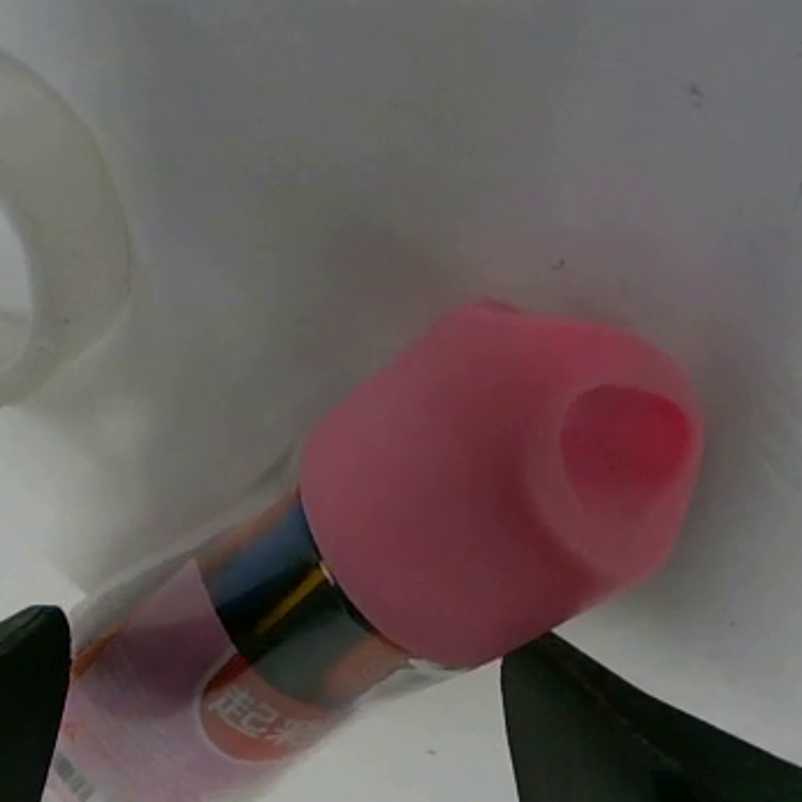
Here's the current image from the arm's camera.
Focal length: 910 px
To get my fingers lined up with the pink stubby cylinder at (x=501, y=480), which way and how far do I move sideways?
right: 2.7 cm
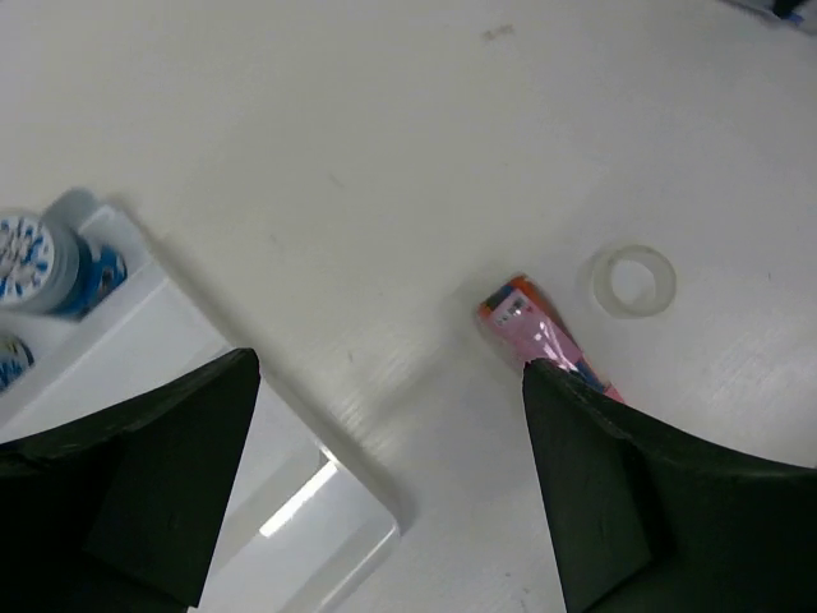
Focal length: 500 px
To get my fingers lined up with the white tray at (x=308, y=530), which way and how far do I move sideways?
left: 6.2 cm
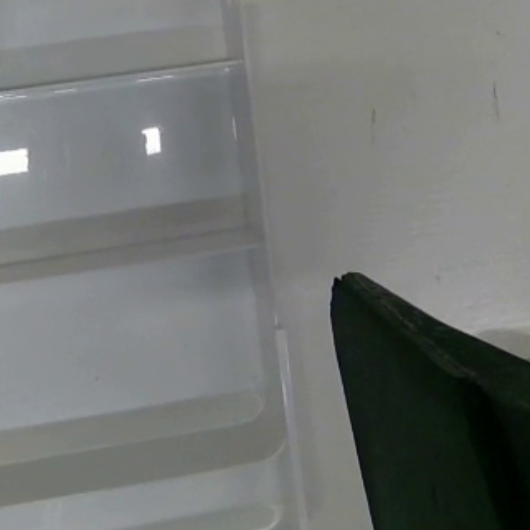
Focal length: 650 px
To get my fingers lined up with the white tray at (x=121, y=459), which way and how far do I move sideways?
left: 2.3 cm
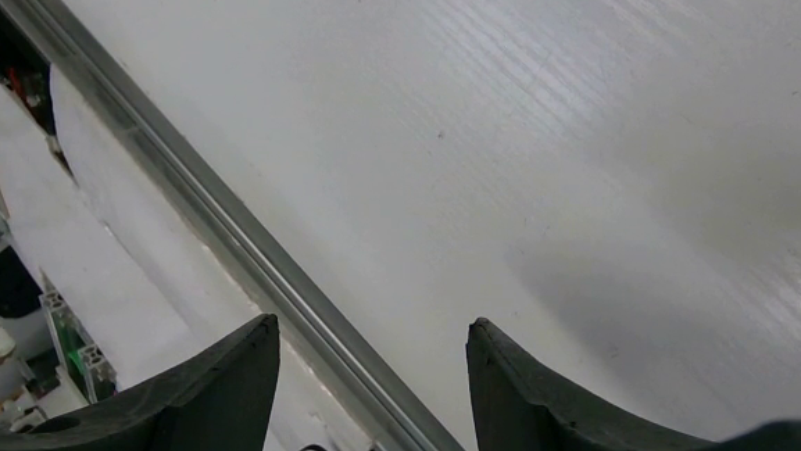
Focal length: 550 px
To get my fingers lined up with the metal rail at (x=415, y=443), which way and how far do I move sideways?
right: 1.9 cm
